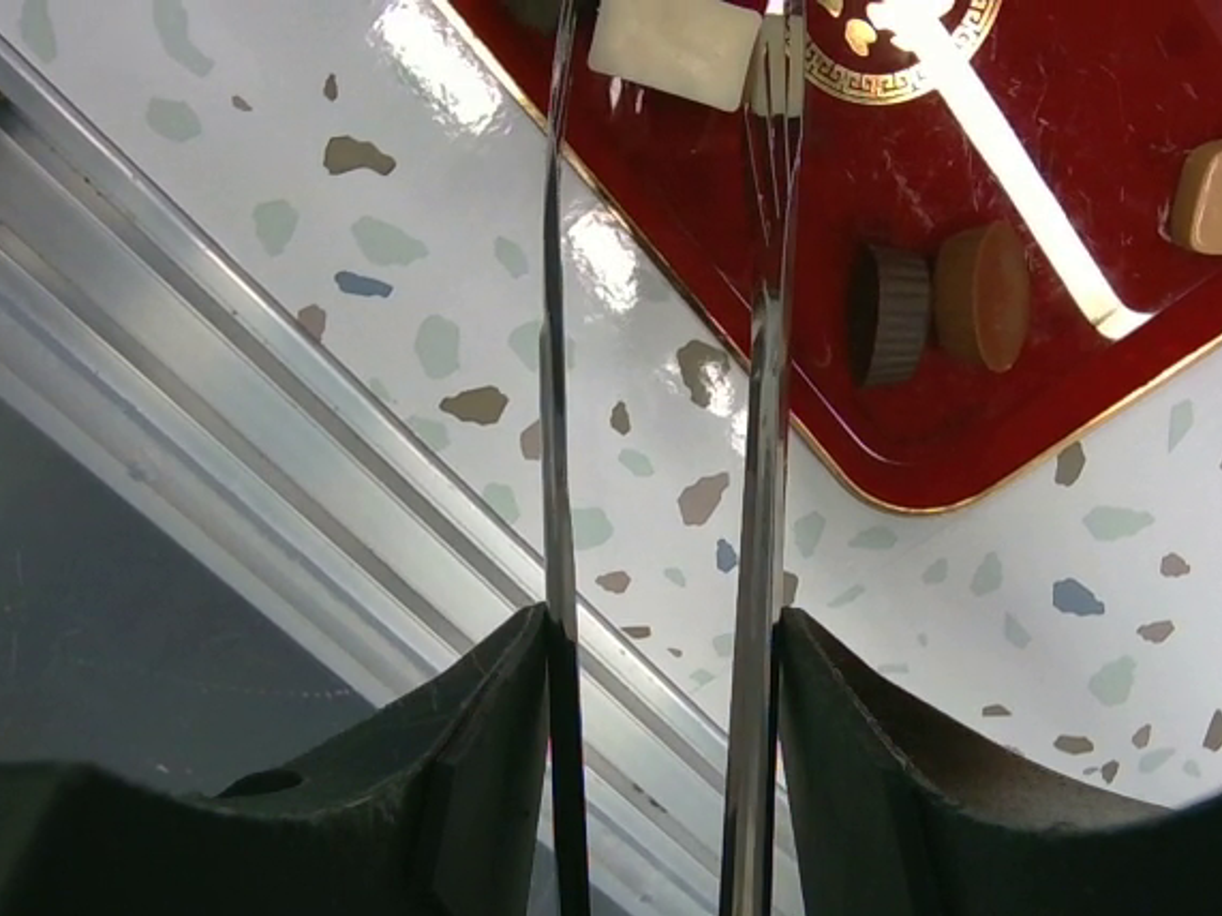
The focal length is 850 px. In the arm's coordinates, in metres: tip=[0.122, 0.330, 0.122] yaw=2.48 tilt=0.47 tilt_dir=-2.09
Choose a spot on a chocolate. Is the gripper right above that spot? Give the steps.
Chocolate: at (981, 266)
Where the gripper would land: (696, 436)
Offset right in the picture: about 0.069 m
Offset up in the picture: about 0.053 m
Picture right, in the arm's axes = (cos(yaw), sin(yaw)) = (cos(2.48), sin(2.48)) = (-0.789, 0.614)
Picture up, in the arm's axes = (-sin(yaw), cos(yaw)) = (-0.614, -0.789)
Move = offset right * picture right + offset up * picture up = 0.069 * (-0.789, 0.614) + 0.053 * (-0.614, -0.789) = (-0.087, 0.001) m
New position = tip + move = (0.122, 0.330) + (-0.087, 0.001) = (0.035, 0.331) m
Distance to move = sqrt((-0.087)^2 + 0.001^2) = 0.087 m
Lined up (within 0.02 m)? 0.087 >= 0.02, so no
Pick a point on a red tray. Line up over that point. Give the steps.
Red tray: at (1109, 86)
Where the gripper would land: (696, 436)
Offset right in the picture: about 0.100 m
Offset up in the picture: about 0.093 m
Picture right, in the arm's axes = (cos(yaw), sin(yaw)) = (cos(2.48), sin(2.48)) = (-0.789, 0.614)
Picture up, in the arm's axes = (-sin(yaw), cos(yaw)) = (-0.614, -0.789)
Move = offset right * picture right + offset up * picture up = 0.100 * (-0.789, 0.614) + 0.093 * (-0.614, -0.789) = (-0.136, -0.012) m
New position = tip + move = (0.122, 0.330) + (-0.136, -0.012) = (-0.014, 0.318) m
Distance to move = sqrt((-0.136)^2 + (-0.012)^2) = 0.137 m
Lined up already (within 0.02 m)? 0.137 >= 0.02, so no
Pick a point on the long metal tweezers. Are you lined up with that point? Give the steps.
Long metal tweezers: at (775, 97)
Where the gripper would land: (696, 436)
Offset right in the picture: about 0.020 m
Offset up in the picture: about 0.090 m
Picture right, in the arm's axes = (cos(yaw), sin(yaw)) = (cos(2.48), sin(2.48)) = (-0.789, 0.614)
Picture up, in the arm's axes = (-sin(yaw), cos(yaw)) = (-0.614, -0.789)
Move = offset right * picture right + offset up * picture up = 0.020 * (-0.789, 0.614) + 0.090 * (-0.614, -0.789) = (-0.071, -0.059) m
New position = tip + move = (0.122, 0.330) + (-0.071, -0.059) = (0.051, 0.271) m
Distance to move = sqrt((-0.071)^2 + (-0.059)^2) = 0.092 m
Lined up (within 0.02 m)? 0.092 >= 0.02, so no
